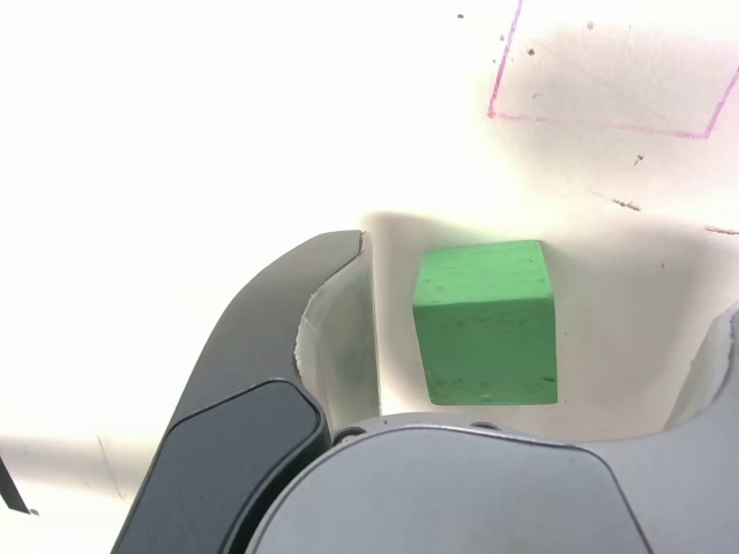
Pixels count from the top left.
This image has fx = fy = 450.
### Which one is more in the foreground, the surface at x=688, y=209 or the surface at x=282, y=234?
The surface at x=688, y=209.

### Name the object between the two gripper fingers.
A green block.

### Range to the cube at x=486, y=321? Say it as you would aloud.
Thirteen centimetres.

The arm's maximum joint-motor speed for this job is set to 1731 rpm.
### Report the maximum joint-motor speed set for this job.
1731 rpm.

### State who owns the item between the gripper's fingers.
Can't tell from the photo.

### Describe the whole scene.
A grey robotic gripper with open fingers reaches over a white, brightly lit surface. A green block sits between its fingers, and a pink outline is drawn on the surface at the upper right. The surface has a few dark specks and scuff marks.

